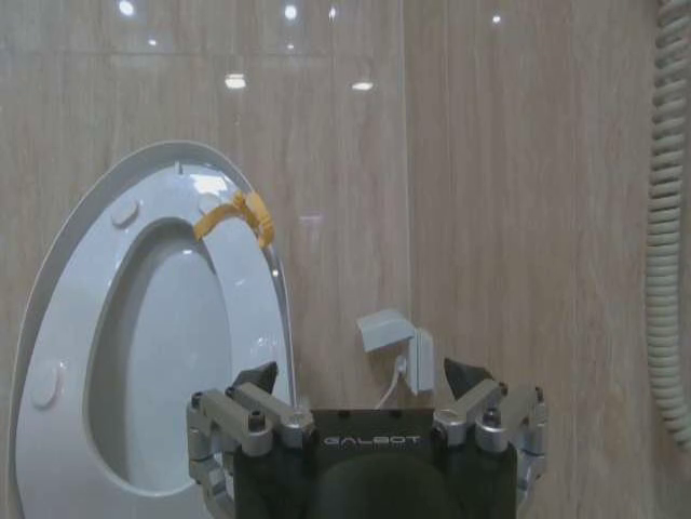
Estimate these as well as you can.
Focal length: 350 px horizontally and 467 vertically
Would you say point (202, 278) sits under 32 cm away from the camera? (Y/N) N
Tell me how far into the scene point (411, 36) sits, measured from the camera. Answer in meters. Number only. 0.817
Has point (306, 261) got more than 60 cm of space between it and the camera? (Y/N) Y
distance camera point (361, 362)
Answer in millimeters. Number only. 877
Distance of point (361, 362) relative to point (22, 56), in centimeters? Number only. 91.9
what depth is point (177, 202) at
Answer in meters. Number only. 0.553
